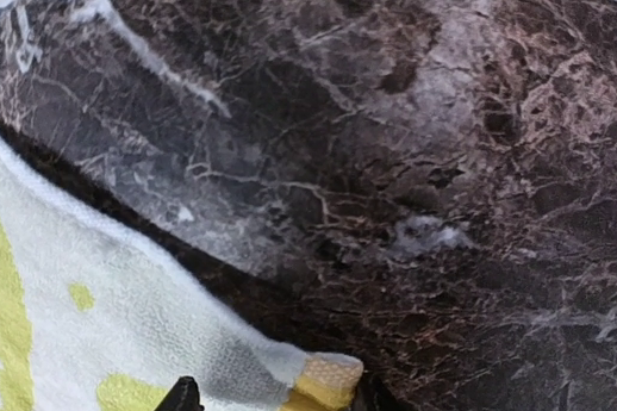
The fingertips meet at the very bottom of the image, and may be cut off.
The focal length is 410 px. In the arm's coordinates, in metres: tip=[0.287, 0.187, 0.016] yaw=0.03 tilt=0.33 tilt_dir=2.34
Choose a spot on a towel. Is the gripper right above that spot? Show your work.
Towel: at (55, 324)
Spot straight below the gripper: (280, 389)
Offset right in the image ≈ -0.073 m
Offset up in the image ≈ 0.005 m
Image right, in the arm's axes = (cos(yaw), sin(yaw)) = (cos(0.03), sin(0.03)) = (1.000, 0.030)
Image up, in the arm's axes = (-sin(yaw), cos(yaw)) = (-0.030, 1.000)
Move = offset right · image right + offset up · image up = -0.073 · (1.000, 0.030) + 0.005 · (-0.030, 1.000) = (-0.073, 0.003) m
Goal = tip + move = (0.287, 0.187) + (-0.073, 0.003) = (0.214, 0.190) m
Length of the move = √((-0.073)² + 0.003²) = 0.073 m
Lined up (within 0.02 m)? 0.073 ≥ 0.02, so no
